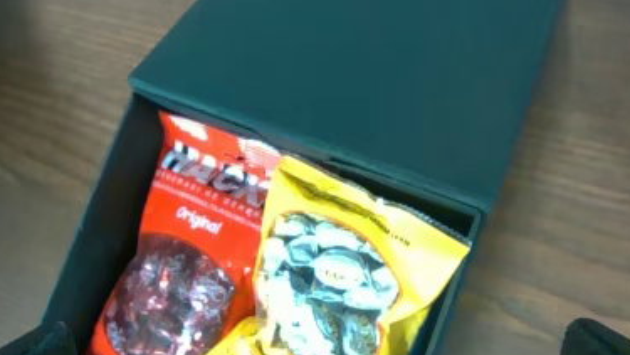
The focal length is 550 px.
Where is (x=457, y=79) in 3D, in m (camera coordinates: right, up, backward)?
(0.074, 0.050, -0.280)

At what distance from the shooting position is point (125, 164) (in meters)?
0.31

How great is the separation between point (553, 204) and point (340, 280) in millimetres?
135

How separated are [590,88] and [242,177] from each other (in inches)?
8.15

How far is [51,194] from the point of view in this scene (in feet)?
1.29

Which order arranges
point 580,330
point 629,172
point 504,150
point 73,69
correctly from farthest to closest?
1. point 73,69
2. point 629,172
3. point 504,150
4. point 580,330

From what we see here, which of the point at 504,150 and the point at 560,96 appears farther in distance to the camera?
the point at 560,96

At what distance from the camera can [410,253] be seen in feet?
0.83

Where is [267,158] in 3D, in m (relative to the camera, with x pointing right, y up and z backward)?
(-0.026, 0.011, -0.305)

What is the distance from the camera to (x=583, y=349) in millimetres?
89

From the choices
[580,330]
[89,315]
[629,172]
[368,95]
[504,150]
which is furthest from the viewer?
[89,315]

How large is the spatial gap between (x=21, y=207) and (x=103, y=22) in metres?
0.15

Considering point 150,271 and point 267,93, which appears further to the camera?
point 150,271

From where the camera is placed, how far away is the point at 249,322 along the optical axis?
0.28m

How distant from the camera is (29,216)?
1.301ft

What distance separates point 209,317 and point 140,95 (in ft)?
0.41

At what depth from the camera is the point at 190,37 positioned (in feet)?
1.02

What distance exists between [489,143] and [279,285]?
0.12 metres

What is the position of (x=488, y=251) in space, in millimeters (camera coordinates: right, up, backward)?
(99, -42, -313)

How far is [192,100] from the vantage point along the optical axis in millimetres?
284

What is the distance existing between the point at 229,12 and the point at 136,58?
0.11 m

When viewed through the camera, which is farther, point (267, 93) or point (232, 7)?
point (232, 7)

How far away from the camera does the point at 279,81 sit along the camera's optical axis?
11.34 inches
